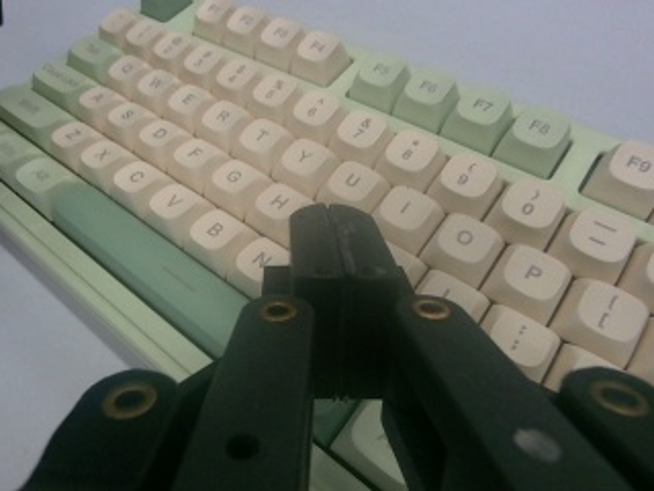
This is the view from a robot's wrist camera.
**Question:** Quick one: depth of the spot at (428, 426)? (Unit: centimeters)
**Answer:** about 7.0 cm

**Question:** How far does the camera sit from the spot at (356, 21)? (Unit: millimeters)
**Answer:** about 252 mm

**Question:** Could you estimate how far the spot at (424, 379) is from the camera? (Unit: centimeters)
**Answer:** about 6.2 cm

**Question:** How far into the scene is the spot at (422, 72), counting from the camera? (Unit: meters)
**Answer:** about 0.157 m

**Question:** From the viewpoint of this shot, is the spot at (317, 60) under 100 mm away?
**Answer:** no

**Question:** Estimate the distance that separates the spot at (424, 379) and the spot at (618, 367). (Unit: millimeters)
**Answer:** about 74 mm

